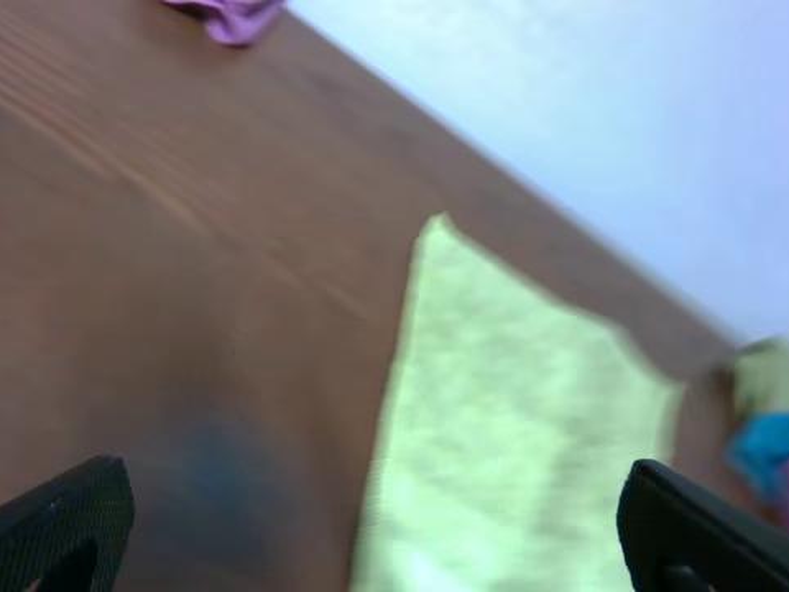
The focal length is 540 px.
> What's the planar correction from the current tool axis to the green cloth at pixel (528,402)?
right by 116 mm, down by 167 mm
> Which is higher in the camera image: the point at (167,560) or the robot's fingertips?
the robot's fingertips
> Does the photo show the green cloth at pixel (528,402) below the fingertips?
no
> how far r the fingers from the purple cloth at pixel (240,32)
425 mm
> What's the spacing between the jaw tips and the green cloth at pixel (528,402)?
317 mm
